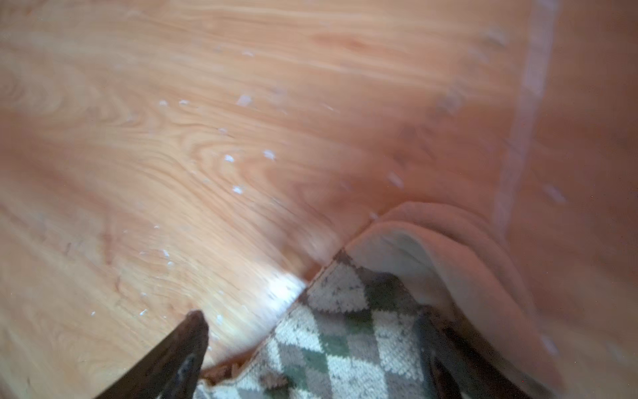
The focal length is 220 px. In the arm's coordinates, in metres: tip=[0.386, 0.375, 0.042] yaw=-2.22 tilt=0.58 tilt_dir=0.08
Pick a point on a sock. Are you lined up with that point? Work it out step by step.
Sock: pixel (345, 362)
Spot straight below the gripper: (321, 304)
Offset right in the picture ~ 0.012 m
Offset up in the picture ~ -0.025 m
Picture right, in the arm's axes = (cos(yaw), sin(yaw)) = (cos(-2.22), sin(-2.22)) = (-0.605, -0.797)
Picture up, in the arm's axes = (-sin(yaw), cos(yaw)) = (0.797, -0.605)
Move = offset right * picture right + offset up * picture up = 0.012 * (-0.605, -0.797) + (-0.025) * (0.797, -0.605) = (-0.027, 0.006) m
Target = tip + move = (0.386, 0.375) + (-0.027, 0.006) = (0.359, 0.381) m
Length of the move = sqrt((-0.027)**2 + 0.006**2) = 0.028 m
Lined up (within 0.02 m)? 0.028 >= 0.02, so no
